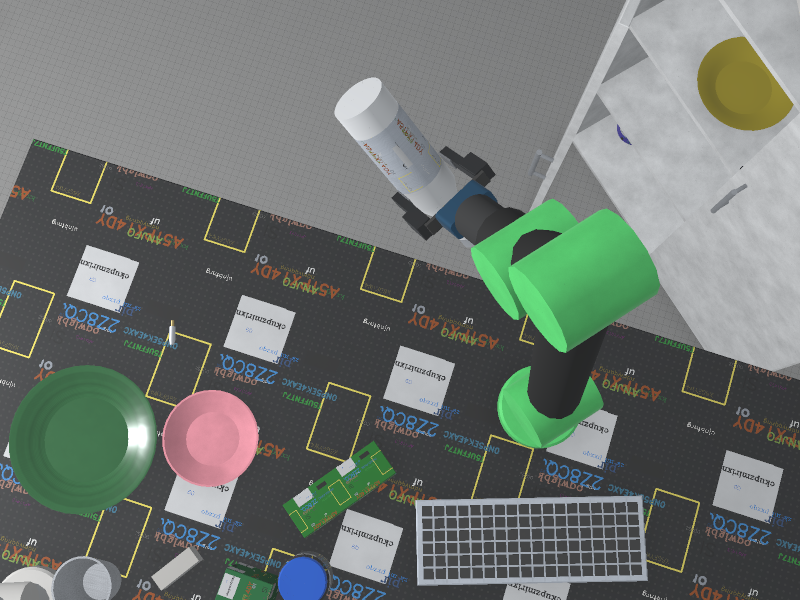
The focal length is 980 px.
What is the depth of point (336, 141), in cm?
252.4
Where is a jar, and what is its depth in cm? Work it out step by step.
Position in the image: (305, 577)
Opposite edges: (278, 575), (332, 575)
Span in the image = 332 − 278 = 54 px
Physical span ≈ 8.0 cm
Depth = focal length × physical span / span in the image = 980 × 8.0 / 54 = 145.2 cm
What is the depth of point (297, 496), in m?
1.462
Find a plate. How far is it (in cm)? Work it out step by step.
Position in the image: (210, 438)
Opposite edges: (210, 390), (210, 486)
Span in the image = 486 − 390 = 96 px
Physical span ≈ 15.1 cm
Depth = focal length × physical span / span in the image = 980 × 15.1 / 96 = 154.1 cm
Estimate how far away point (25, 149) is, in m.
2.519
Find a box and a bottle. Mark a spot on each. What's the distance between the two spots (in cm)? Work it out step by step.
Box: at (339, 489), depth ≈ 146.4 cm
Bottle: at (397, 146), depth ≈ 131.3 cm
Offset in the image plane ≈ 49.5 cm
Depth offset = 146.4 − 131.3 = 15.1 cm
Straight-line distance = √(offset in the image plane² + depth offset²) = √(49.5² + 15.1²) = 51.8 cm
